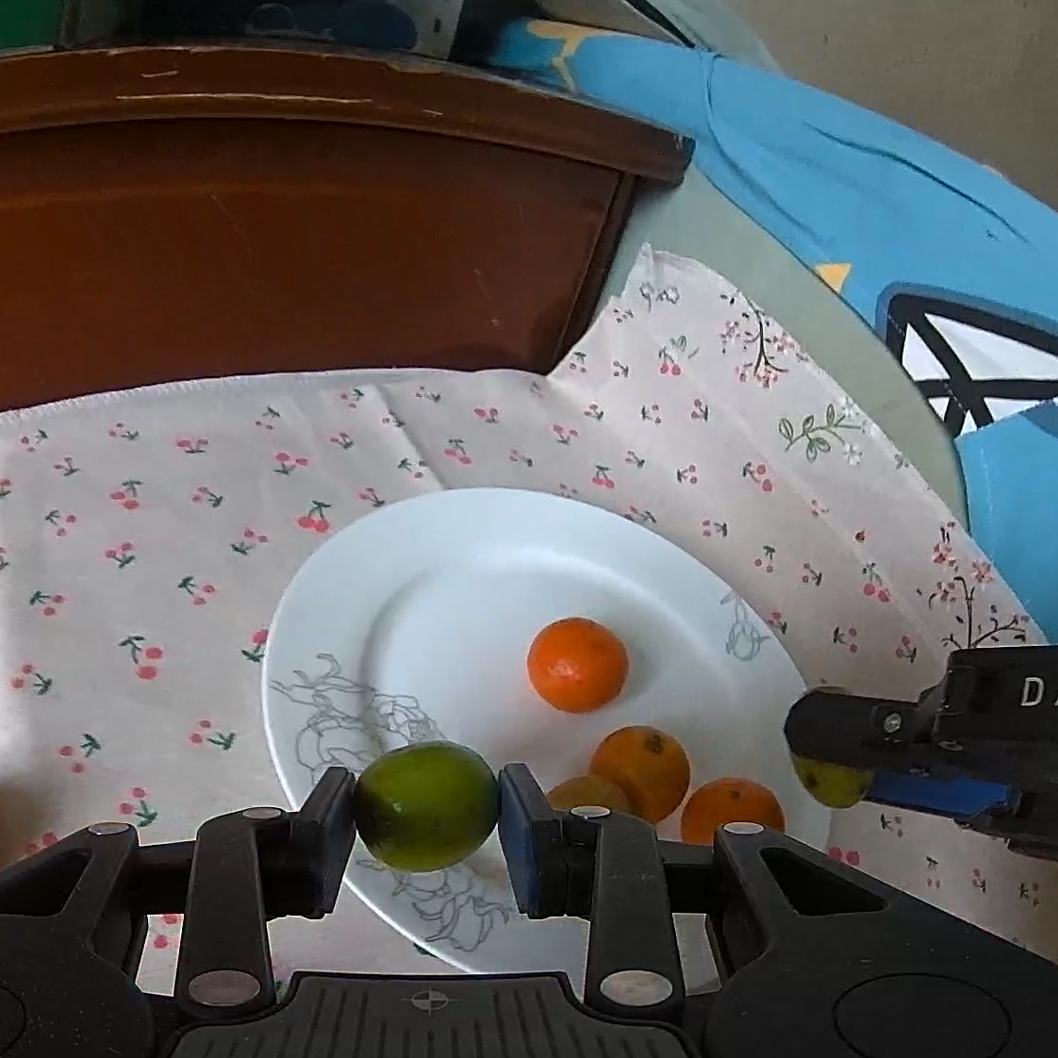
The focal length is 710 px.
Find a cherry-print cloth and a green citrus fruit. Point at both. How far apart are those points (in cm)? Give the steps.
Cherry-print cloth: at (24, 614), depth ≈ 21.3 cm
Green citrus fruit: at (428, 801), depth ≈ 13.7 cm
Difference across the image ≈ 14.4 cm
Depth difference = 21.3 - 13.7 = 7.6 cm
Straight-line distance = sqrt(difference across the image^2 + depth difference^2) = sqrt(14.4^2 + 7.6^2) = 16.3 cm
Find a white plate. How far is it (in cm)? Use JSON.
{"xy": [407, 622], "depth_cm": 24.5}
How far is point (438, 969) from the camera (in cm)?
17.0
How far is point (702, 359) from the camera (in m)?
0.326
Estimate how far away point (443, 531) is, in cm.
27.3
